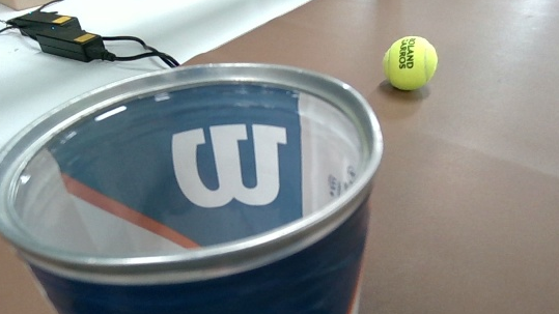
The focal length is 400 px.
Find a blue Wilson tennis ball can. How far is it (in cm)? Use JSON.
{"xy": [182, 207], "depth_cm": 14.0}
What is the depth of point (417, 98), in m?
0.518
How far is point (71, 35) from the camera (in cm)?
62.6
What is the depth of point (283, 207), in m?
0.138
